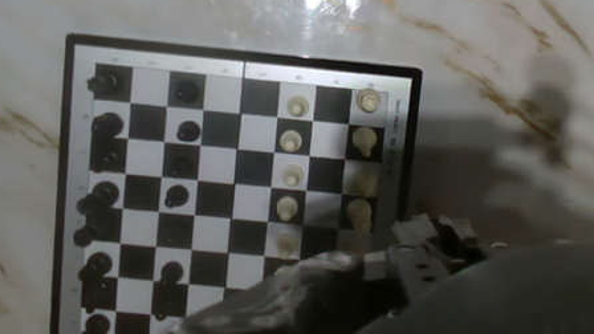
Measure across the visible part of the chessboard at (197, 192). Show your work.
Physical span ≈ 21.7 cm
Edge pixels: (58, 183), (405, 207)
Span in the image = √((405 - 58)² + (207 - 183)²) = 348 px
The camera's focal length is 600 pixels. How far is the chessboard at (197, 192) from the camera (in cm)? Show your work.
Depth = focal length · physical span / span in the image = 600 · 21.7 / 348 = 37.4 cm
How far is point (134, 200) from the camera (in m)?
0.38
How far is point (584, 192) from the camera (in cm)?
39.0
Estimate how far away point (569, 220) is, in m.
0.39
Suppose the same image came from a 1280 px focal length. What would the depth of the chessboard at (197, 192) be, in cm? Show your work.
Depth = focal length · physical span / span in the image = 1280 · 21.7 / 348 = 79.8 cm
